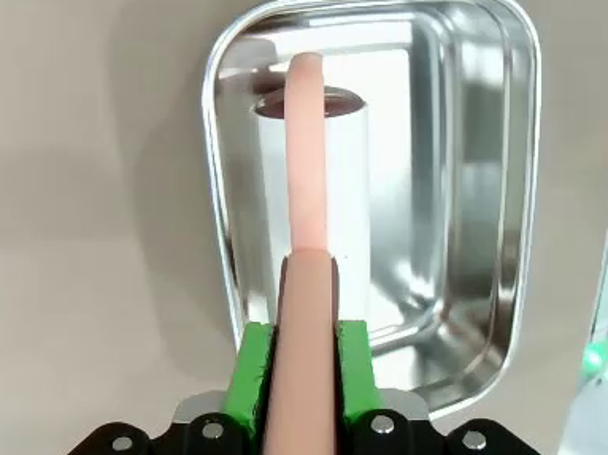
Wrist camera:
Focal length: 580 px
1. What's the distance to the handle at x=305, y=355 from the camera position (m)? A rough figure will do.
About 0.13 meters
2. Would you say pixel x=377, y=29 or the white roll at x=346, y=195 is farther from the camera?
Pixel x=377, y=29
3. Please report the distance between the lens and pixel x=483, y=354. (Unit: m) A rough figure will do.
About 0.27 meters
4. Give me the difference in range between pixel x=607, y=0 and pixel x=256, y=105, the first being farther. (Unit: m) A rough figure will do.
About 0.05 meters
5. Estimate how far from the lens the tin at x=488, y=213 is. (Unit: m) A rough figure will do.
About 0.25 meters
6. is the camera less than 0.6 meters away from pixel x=456, y=222
Yes
7. Tell me the distance between the white roll at x=346, y=195 and pixel x=516, y=230. (Unit: m) A rough figure will do.
About 0.08 meters
8. Distance of pixel x=467, y=45 from the lens (m)? A rough figure will do.
About 0.23 meters
